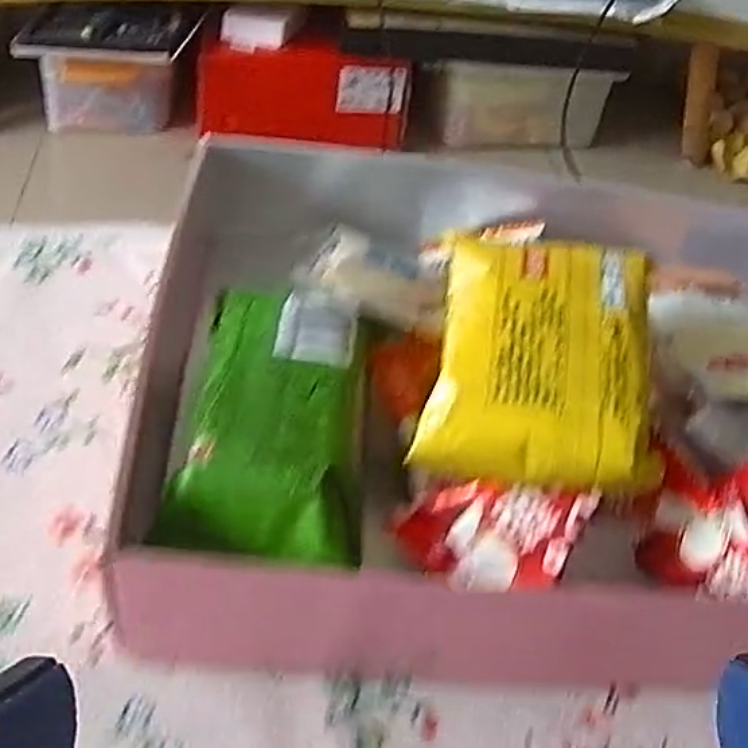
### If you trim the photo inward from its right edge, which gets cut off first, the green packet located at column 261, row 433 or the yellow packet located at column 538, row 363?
the yellow packet

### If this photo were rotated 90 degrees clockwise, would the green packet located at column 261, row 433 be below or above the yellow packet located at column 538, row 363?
above

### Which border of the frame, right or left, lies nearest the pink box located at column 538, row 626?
right

